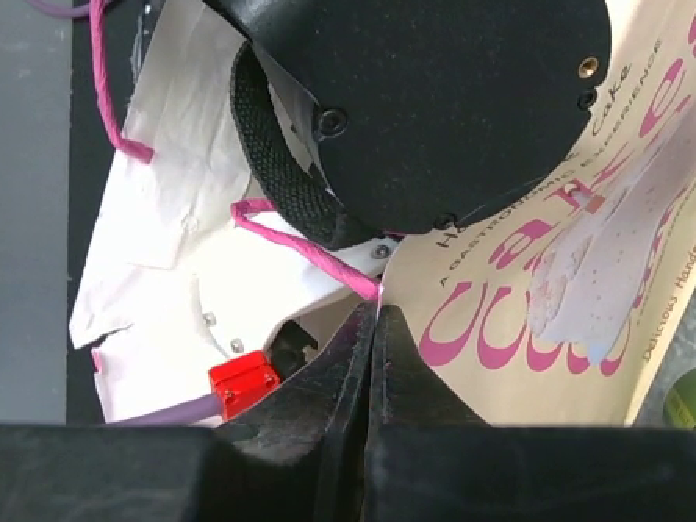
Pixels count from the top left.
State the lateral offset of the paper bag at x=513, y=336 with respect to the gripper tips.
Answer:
4.1 cm right
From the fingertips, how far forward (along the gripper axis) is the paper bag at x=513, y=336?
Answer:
1.8 cm
